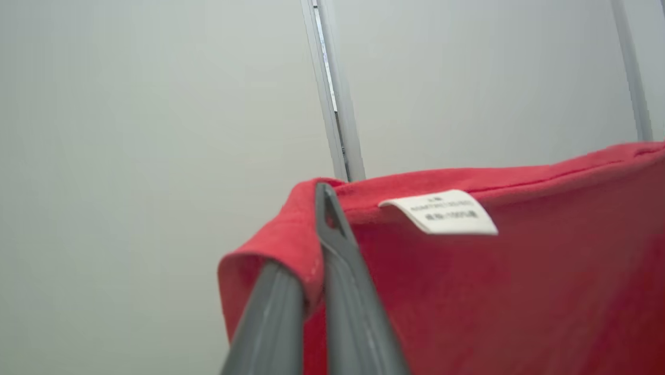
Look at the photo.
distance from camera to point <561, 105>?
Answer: 0.792 m.
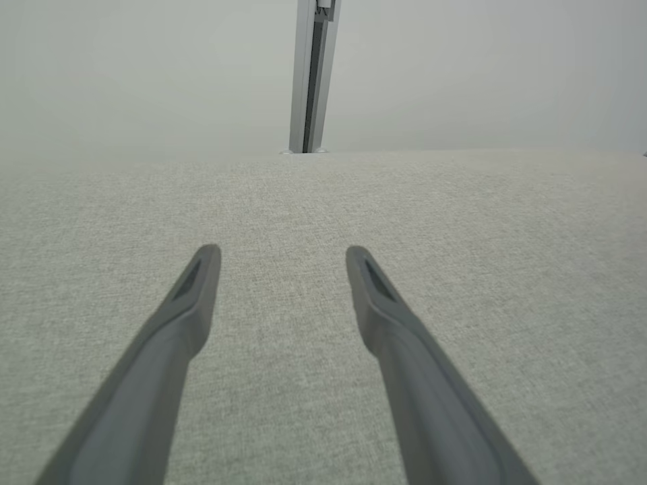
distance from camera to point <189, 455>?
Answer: 0.119 m.
